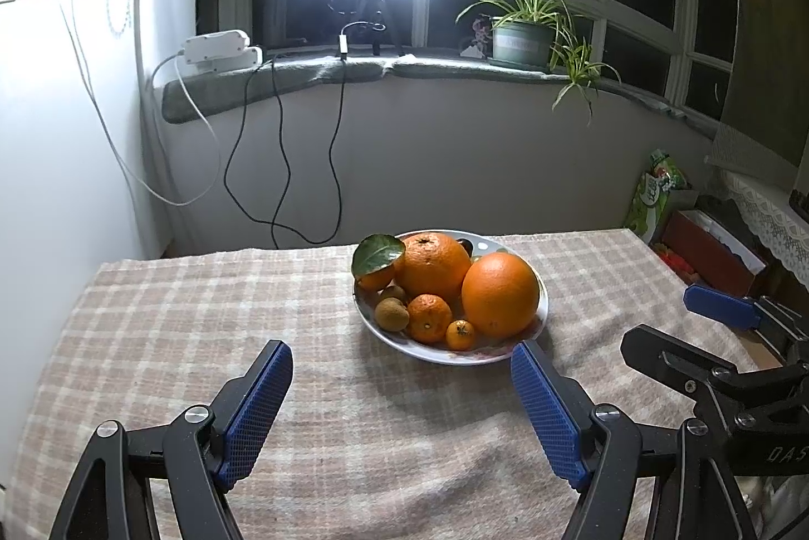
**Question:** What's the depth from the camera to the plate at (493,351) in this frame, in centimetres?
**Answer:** 25.8 centimetres

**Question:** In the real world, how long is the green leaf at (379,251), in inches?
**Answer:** 1.9 inches

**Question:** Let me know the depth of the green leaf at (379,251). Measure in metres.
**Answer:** 0.286 metres

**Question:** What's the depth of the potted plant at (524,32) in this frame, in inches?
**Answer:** 23.0 inches

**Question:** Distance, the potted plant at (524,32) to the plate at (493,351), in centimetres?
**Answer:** 66.3 centimetres

